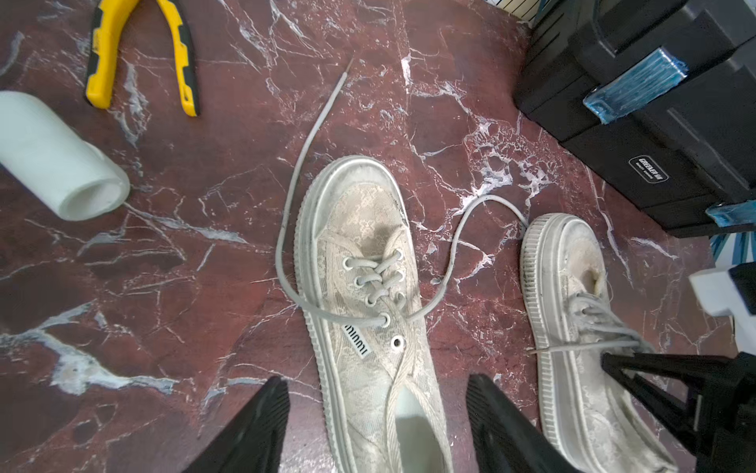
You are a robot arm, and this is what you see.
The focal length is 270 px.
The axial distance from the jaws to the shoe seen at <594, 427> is 3.3 inches.
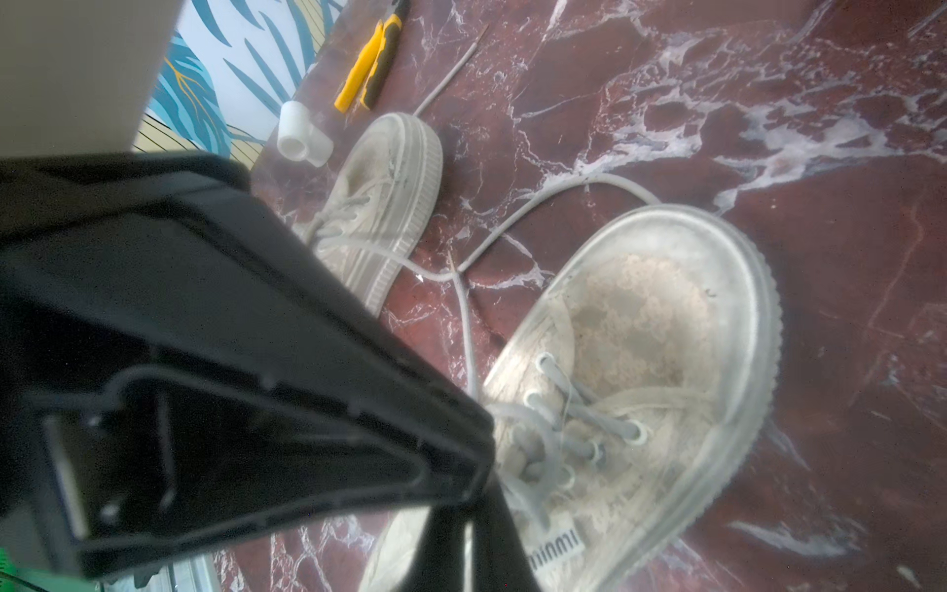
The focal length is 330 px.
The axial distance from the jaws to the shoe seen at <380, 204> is 7.6 inches.
